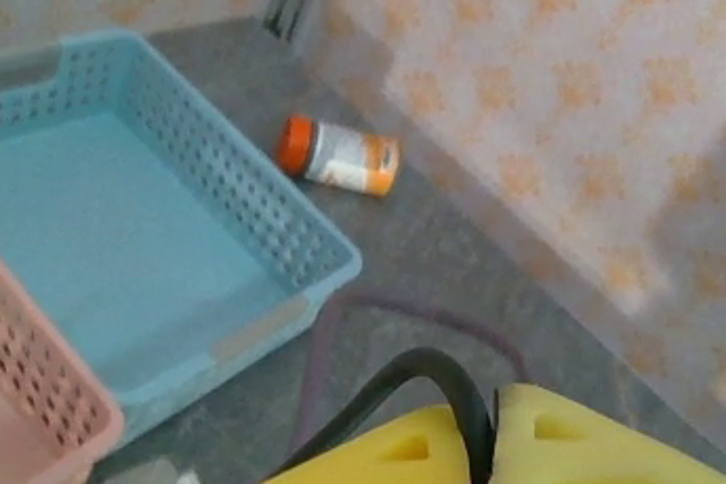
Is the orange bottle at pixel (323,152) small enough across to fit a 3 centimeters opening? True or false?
False.
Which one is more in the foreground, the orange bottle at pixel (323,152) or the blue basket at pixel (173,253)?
The blue basket.
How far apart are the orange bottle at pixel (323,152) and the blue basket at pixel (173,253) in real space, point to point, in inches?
6.4 inches.
